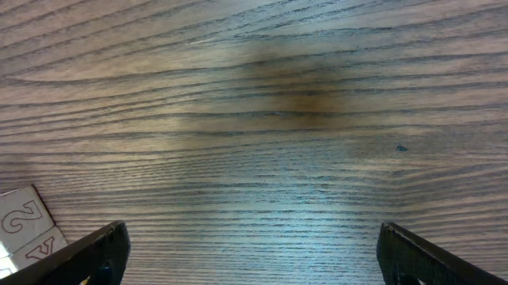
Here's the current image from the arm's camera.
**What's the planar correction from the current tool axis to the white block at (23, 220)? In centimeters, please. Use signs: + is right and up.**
(-13.5, -3.4)

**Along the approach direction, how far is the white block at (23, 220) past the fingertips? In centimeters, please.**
4.4

